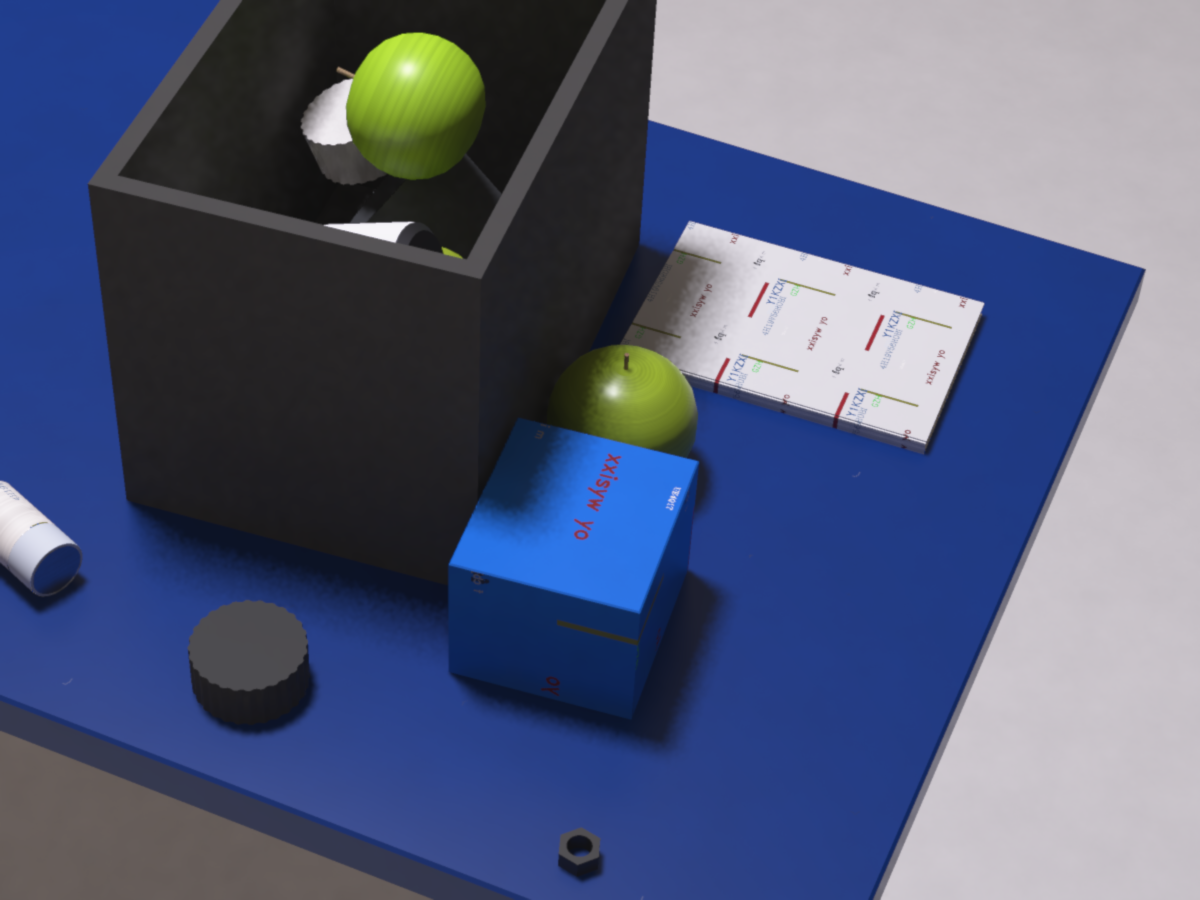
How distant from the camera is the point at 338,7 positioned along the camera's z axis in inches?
59.49

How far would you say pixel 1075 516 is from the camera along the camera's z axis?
2.68 meters

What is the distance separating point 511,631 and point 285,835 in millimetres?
150

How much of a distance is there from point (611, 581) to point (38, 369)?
399 mm

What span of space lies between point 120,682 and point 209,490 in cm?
12.0

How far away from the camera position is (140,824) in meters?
2.35

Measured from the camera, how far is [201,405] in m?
1.34

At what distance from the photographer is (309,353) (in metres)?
1.29

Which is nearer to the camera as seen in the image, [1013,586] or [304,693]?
[304,693]

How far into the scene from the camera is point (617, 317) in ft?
5.02

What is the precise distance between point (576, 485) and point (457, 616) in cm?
8.9

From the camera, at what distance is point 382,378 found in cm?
128.4

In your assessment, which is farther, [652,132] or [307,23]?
[652,132]

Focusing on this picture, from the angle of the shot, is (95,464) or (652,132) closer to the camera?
(95,464)

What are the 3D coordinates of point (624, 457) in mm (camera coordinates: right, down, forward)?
(13, 4, 1333)

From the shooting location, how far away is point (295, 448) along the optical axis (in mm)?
1339

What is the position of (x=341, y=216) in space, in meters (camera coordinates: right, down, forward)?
(-0.157, -0.141, 1.580)
